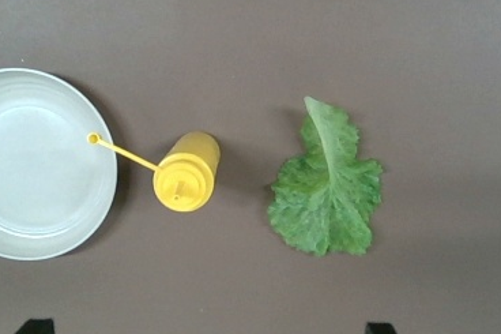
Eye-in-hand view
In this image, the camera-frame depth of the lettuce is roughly 530 millimeters.
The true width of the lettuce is 109 millimeters.
